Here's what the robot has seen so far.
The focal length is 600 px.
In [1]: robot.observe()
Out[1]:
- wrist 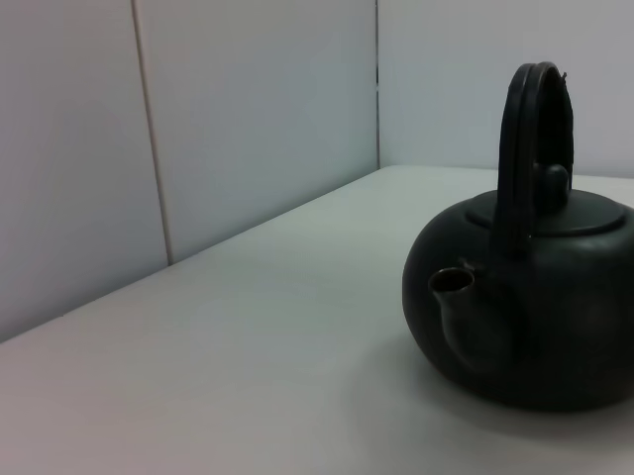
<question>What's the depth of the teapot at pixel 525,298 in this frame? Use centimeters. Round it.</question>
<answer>25 centimetres or so.</answer>
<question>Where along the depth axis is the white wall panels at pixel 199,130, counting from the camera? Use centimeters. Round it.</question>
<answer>I'd say 52 centimetres.</answer>
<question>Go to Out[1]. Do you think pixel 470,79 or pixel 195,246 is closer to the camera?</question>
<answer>Pretty sure it's pixel 195,246.</answer>
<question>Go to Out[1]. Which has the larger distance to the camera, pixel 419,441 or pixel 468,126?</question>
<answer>Pixel 468,126 is farther.</answer>
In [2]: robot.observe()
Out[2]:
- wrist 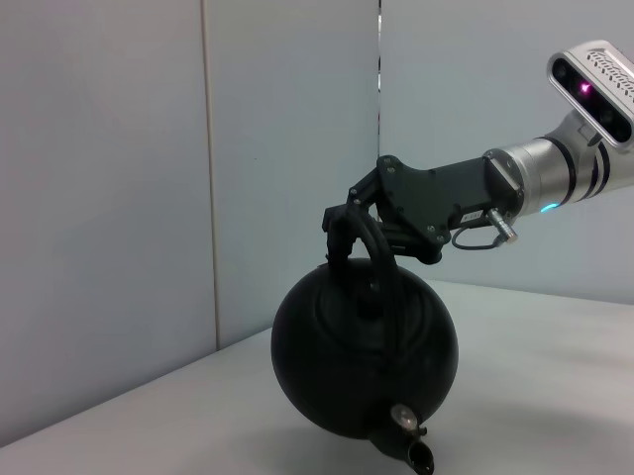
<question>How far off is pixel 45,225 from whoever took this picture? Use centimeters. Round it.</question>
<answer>It's about 49 centimetres away.</answer>
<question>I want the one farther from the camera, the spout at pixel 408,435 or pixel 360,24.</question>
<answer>Pixel 360,24 is the more distant one.</answer>
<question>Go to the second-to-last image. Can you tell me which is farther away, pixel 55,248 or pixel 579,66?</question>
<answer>Pixel 579,66 sits farther back.</answer>
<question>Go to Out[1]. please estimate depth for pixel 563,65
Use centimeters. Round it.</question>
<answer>Somewhere near 67 centimetres.</answer>
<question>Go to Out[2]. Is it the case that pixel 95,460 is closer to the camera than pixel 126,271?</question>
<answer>yes</answer>
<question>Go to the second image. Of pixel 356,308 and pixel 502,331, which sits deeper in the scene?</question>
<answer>Pixel 502,331.</answer>
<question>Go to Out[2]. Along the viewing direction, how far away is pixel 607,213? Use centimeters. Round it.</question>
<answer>80 centimetres.</answer>
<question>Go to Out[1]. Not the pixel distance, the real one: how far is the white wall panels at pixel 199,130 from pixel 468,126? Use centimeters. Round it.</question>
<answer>They're about 37 centimetres apart.</answer>
